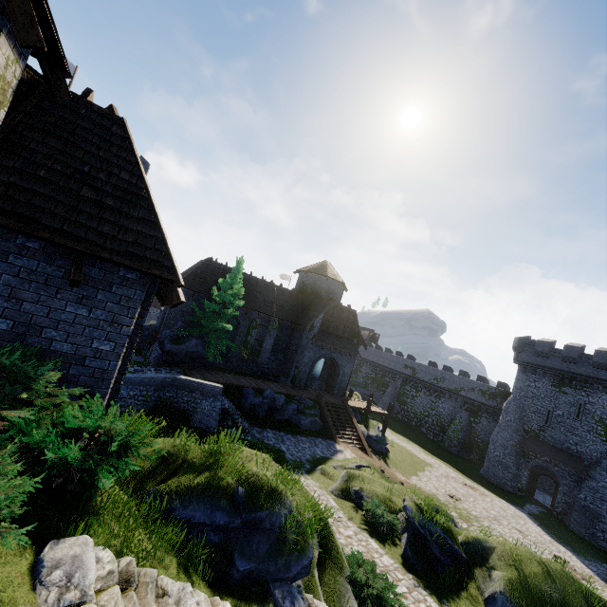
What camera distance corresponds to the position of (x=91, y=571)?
129 inches

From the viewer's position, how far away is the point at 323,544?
9.01 m

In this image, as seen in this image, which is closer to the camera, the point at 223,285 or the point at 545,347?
the point at 223,285

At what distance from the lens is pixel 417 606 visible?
9.46 m

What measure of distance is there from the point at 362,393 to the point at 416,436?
537 inches

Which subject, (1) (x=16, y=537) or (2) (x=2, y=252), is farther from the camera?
(2) (x=2, y=252)

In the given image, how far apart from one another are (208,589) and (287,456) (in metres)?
13.9

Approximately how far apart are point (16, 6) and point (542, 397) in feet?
146

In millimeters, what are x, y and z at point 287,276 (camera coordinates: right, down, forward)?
(-3758, -6490, 72875)

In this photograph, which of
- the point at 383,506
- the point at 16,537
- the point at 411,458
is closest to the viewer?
the point at 16,537

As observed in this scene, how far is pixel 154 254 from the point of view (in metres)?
5.96

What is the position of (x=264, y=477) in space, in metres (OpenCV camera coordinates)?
(-0.95, 4.19, 7.30)

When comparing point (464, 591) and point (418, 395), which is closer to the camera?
point (464, 591)

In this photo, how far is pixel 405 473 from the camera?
27.4 m

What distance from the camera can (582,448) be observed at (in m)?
29.6

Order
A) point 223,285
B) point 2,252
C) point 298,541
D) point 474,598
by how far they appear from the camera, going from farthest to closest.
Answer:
point 223,285 > point 474,598 > point 298,541 > point 2,252

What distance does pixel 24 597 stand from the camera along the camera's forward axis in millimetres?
2803

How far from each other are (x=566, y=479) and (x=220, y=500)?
38.6 metres

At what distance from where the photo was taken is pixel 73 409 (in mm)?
4906

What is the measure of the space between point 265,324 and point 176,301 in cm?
2431

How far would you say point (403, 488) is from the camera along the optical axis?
17453 mm

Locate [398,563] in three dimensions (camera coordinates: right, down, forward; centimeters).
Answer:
(356, 972, 1133)

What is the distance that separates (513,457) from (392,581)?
3189 cm
